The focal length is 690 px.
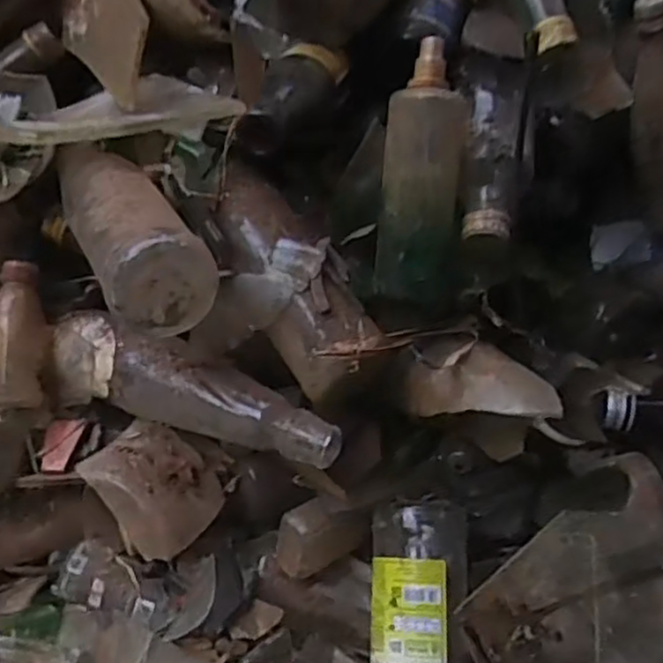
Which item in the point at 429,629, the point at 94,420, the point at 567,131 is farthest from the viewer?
the point at 94,420

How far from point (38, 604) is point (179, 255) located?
0.930ft

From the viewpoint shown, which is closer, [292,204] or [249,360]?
[292,204]

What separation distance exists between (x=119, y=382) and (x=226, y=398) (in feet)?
0.263

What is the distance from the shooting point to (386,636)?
0.405 meters

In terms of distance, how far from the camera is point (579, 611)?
1.328 ft

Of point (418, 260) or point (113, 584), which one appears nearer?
point (418, 260)

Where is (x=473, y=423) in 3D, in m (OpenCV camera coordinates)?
(0.093, 0.060, 0.455)

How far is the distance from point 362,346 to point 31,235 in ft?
0.860

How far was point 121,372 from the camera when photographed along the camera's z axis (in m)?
0.457

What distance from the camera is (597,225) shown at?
0.486 metres

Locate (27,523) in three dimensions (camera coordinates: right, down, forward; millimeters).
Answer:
(-210, 133, 479)

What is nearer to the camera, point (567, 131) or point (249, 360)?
point (567, 131)

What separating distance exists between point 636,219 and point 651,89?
0.303 ft

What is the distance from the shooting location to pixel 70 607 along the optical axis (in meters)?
0.477

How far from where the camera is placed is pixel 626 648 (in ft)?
1.330

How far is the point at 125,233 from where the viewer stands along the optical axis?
36.6cm

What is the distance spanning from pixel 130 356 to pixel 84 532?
0.130m

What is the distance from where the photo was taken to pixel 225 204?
17.12 inches

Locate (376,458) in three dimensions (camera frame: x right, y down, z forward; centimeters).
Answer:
(3.1, 8.7, 47.2)

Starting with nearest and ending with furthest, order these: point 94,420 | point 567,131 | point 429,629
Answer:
1. point 429,629
2. point 567,131
3. point 94,420

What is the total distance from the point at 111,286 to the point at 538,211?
0.286 metres

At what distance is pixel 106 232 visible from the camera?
0.374 metres
